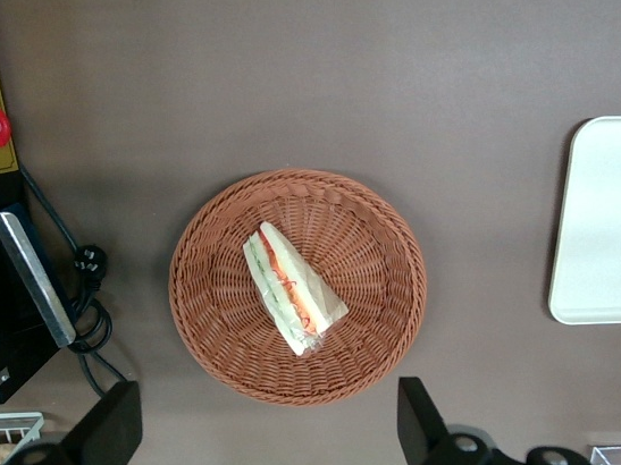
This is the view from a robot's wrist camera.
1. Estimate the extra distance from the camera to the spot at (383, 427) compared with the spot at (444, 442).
Approx. 0.516 metres.
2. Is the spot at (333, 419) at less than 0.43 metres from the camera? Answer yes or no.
No.
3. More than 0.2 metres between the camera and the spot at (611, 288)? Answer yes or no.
Yes.
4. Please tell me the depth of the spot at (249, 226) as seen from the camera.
Approx. 0.524 metres.
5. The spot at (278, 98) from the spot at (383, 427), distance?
Approx. 0.468 metres.
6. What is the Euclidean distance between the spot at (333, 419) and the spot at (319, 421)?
Approx. 0.020 metres.
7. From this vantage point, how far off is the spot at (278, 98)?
Approx. 0.498 metres.
